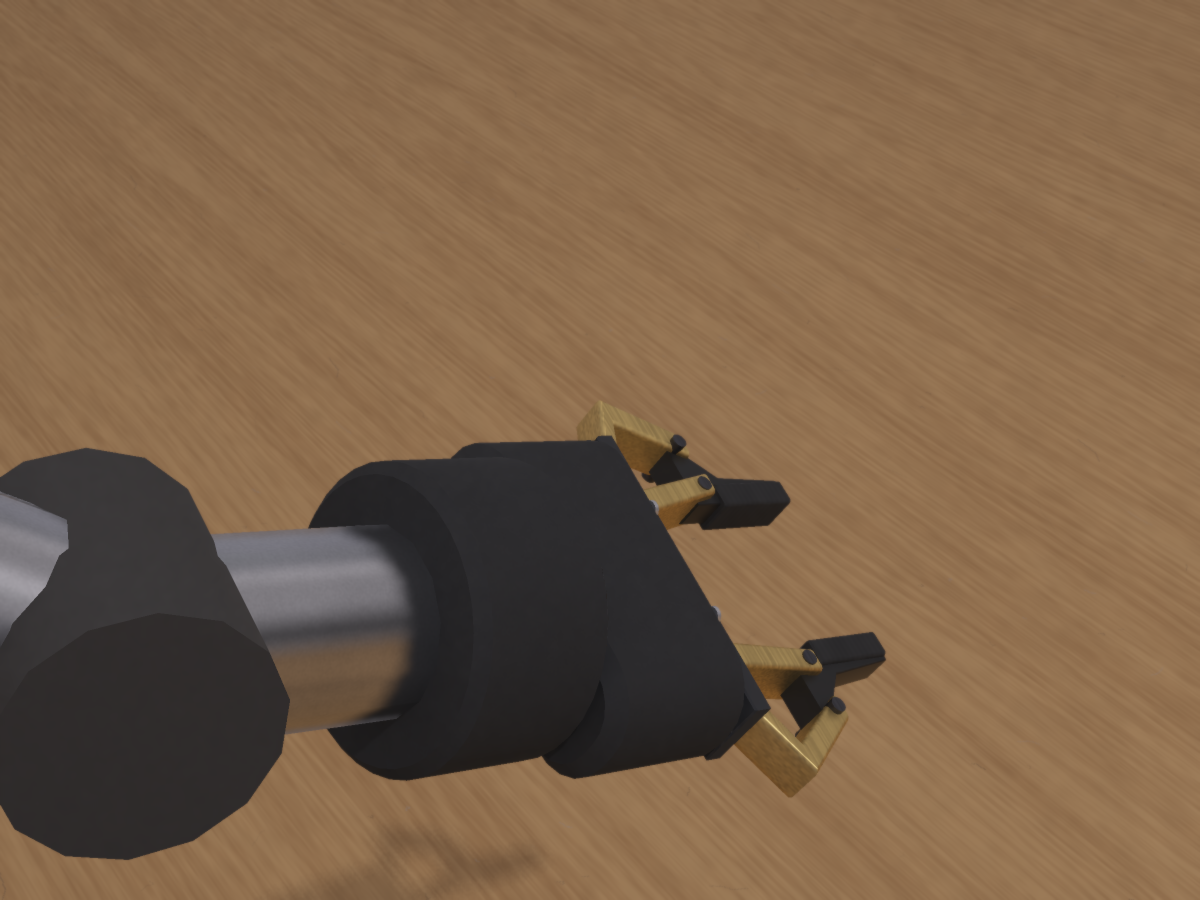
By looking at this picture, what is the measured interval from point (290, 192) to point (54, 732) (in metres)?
1.212

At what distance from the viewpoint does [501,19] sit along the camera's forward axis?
74.09 inches

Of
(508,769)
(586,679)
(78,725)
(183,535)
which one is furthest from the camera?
(508,769)

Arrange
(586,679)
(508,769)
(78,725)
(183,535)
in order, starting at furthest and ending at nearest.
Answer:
1. (508,769)
2. (586,679)
3. (183,535)
4. (78,725)

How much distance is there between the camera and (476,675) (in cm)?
44.0

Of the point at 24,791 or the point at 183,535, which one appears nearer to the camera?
the point at 24,791

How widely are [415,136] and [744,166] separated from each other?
272mm

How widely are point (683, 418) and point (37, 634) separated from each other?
0.913 metres

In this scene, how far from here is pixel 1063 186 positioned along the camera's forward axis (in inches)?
61.92

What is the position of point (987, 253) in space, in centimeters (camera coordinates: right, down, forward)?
(28.3, -14.3, 147.4)

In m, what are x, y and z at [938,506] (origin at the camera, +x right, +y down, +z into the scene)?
(0.200, 0.033, 1.192)

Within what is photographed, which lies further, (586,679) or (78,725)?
(586,679)

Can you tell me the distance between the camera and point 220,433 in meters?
1.259

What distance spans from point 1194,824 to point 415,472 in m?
0.626

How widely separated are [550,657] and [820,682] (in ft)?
0.352

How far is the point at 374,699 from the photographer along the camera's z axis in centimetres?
44.2

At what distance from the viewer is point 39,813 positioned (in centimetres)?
38.9

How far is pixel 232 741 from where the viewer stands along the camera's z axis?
40.0 cm

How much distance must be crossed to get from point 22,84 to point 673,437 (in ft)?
4.351

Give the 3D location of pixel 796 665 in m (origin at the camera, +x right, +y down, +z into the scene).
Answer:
(0.051, 0.056, 0.527)

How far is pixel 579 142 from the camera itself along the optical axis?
5.386 ft

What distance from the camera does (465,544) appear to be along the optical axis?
44.3 cm

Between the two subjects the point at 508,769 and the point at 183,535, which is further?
the point at 508,769
